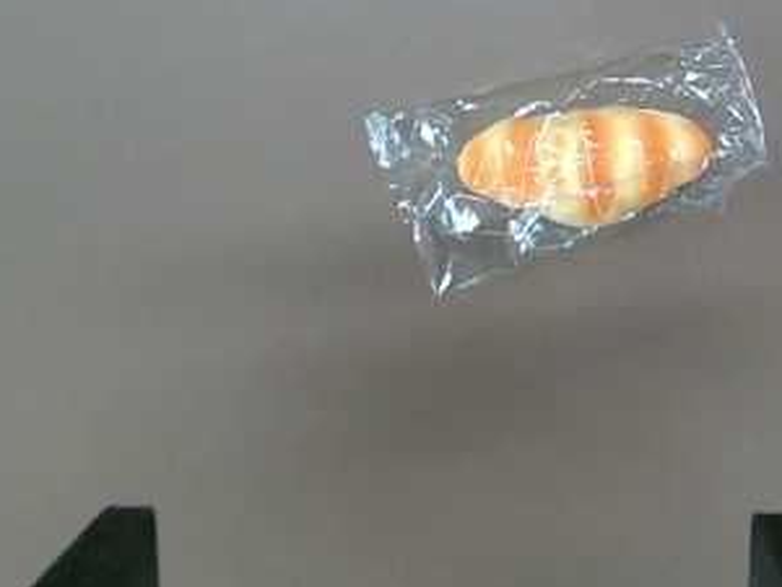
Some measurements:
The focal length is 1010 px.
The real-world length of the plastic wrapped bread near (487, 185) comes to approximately 194mm.
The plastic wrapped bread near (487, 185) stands 33mm high.
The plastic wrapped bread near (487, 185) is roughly 83mm across.
